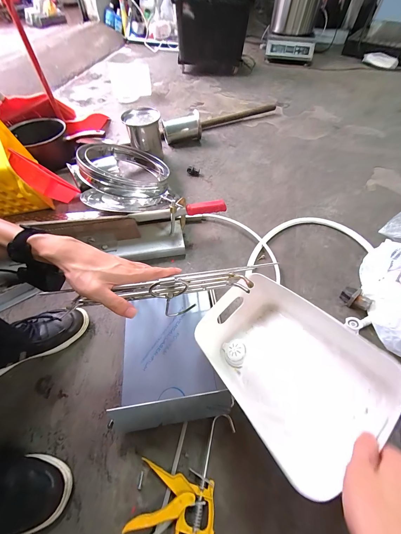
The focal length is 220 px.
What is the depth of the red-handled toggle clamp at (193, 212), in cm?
65.1
